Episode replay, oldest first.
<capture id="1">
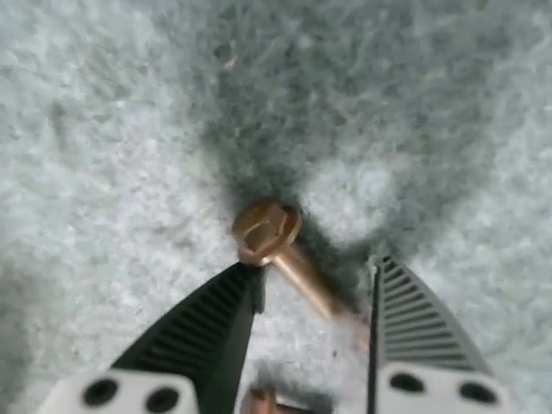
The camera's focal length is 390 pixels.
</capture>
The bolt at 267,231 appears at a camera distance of 4.1 inches.
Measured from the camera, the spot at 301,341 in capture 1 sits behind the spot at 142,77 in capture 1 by 1.3 inches.
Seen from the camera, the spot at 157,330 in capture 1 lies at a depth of 3.7 inches.
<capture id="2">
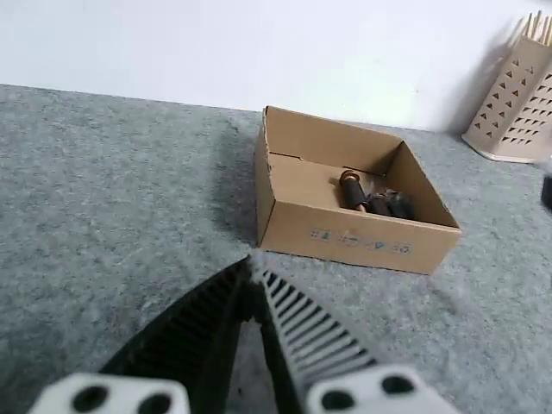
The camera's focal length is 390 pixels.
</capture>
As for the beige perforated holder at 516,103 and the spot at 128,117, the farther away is the beige perforated holder at 516,103.
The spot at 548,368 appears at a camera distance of 11.1 inches.
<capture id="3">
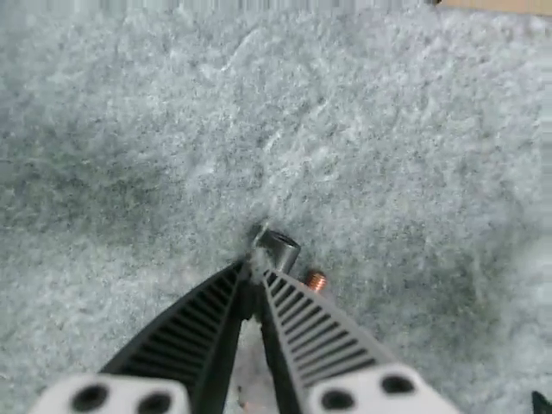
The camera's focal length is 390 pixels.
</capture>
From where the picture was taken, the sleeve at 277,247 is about 7.0 inches away.
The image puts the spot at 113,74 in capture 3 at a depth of 7.2 inches.
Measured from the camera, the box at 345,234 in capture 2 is 11.6 inches away.
